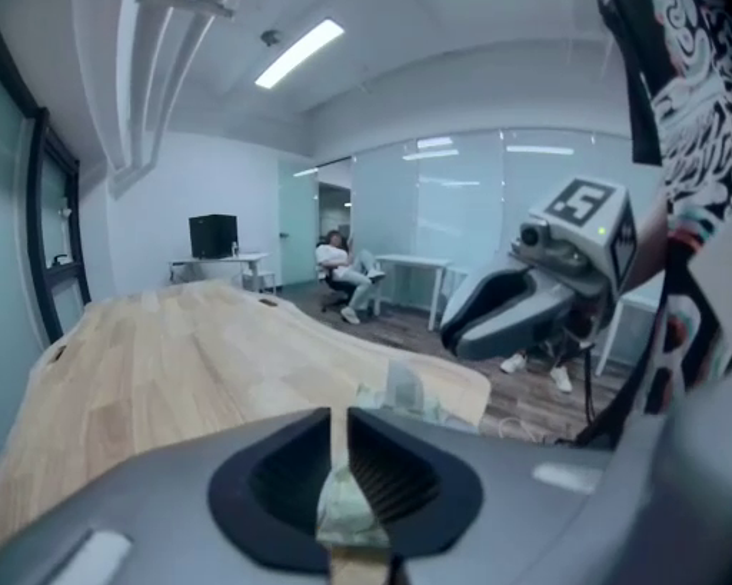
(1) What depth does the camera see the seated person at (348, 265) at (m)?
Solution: 2.873 m
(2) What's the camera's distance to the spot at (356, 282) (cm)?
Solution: 262.2 cm
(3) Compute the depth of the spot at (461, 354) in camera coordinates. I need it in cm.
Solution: 15.6 cm
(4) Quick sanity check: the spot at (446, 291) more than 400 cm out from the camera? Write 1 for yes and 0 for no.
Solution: 0
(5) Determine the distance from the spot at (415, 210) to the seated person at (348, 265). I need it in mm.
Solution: 1327 mm
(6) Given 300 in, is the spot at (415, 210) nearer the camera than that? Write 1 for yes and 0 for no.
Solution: 1
